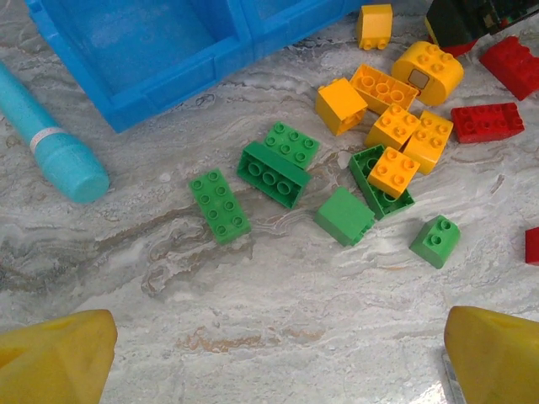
Tell me whether the orange-yellow brick at column 393, row 128 is left or right of the teal tube at column 68, row 163 in the image. Return JSON.
Answer:
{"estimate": "right"}
In relation to the orange lego at column 339, row 105, is the blue tray at column 141, row 56 right or left in the image? Return JSON.
Answer:
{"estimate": "left"}
In terms of width, is the orange lego at column 339, row 105 larger than 2 cm? Return JSON.
Answer:
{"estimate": true}
Should the blue tray at column 141, row 56 go down or up in the frame in order to reach the teal tube at column 68, row 163? Return JSON.
Answer:
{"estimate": "down"}
